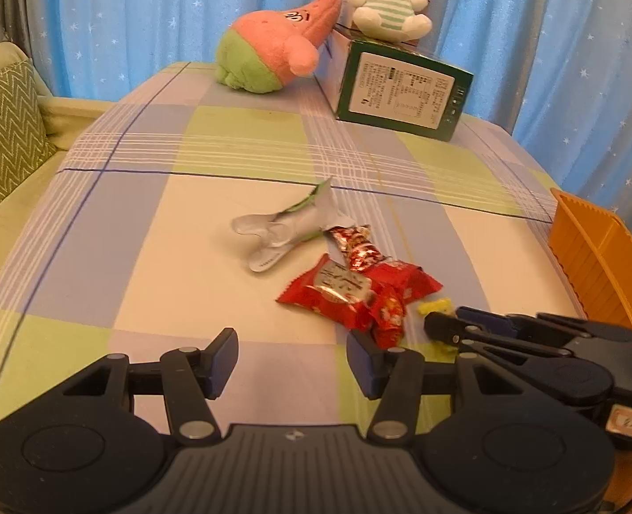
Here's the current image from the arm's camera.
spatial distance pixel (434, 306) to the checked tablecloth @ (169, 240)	21 centimetres
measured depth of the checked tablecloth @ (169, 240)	24 centimetres
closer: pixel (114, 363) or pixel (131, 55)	pixel (114, 363)
